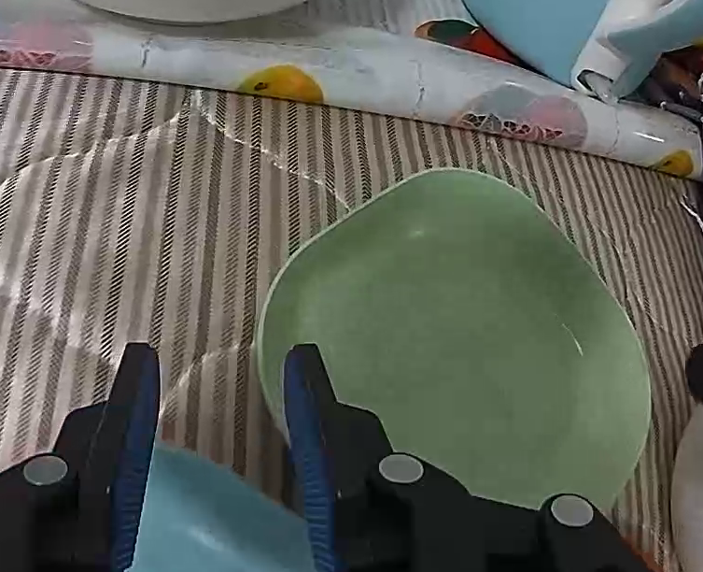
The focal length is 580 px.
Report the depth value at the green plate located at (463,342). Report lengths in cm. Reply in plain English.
The green plate located at (463,342) is at a depth of 22.3 centimeters.
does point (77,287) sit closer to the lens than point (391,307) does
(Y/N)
Y
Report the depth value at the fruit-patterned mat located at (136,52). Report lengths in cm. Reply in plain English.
The z-distance from the camera to the fruit-patterned mat located at (136,52) is 21.0 centimeters.
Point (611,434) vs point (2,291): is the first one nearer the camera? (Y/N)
N
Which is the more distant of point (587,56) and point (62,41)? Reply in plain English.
Of point (587,56) and point (62,41), the camera is farther from point (587,56).
